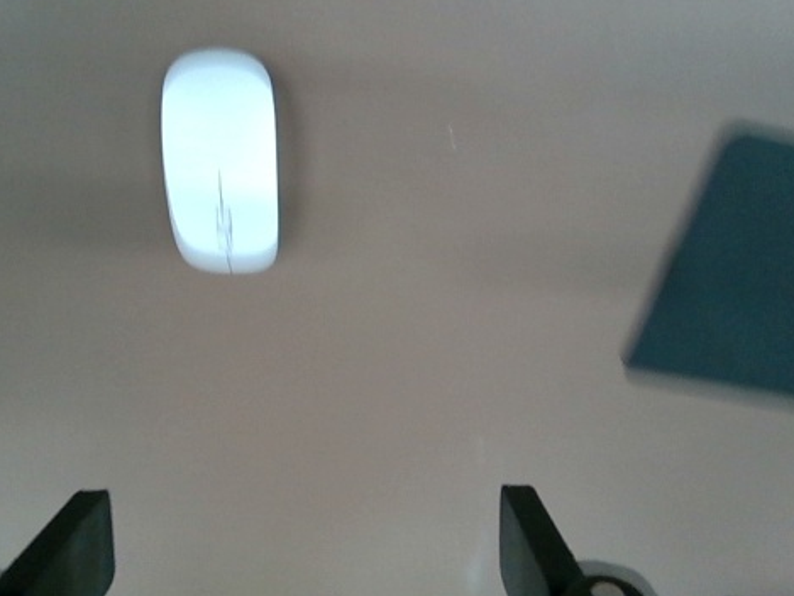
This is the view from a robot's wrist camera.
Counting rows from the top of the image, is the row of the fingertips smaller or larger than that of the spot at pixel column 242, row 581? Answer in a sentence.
The row number is smaller for the fingertips.
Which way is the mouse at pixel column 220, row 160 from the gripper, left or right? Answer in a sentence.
In the photo, the mouse at pixel column 220, row 160 is found to the left of the gripper.
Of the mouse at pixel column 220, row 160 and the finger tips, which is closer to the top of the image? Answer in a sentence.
The mouse at pixel column 220, row 160 is nearer the top of the image than the finger tips.
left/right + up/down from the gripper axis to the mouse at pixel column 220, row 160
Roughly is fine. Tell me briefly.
Move 6 cm left and 9 cm up.
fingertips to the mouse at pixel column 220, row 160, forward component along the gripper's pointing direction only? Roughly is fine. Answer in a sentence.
Moving straight along its axis, the tool tip reaches the level of the mouse at pixel column 220, row 160 after 18 cm.
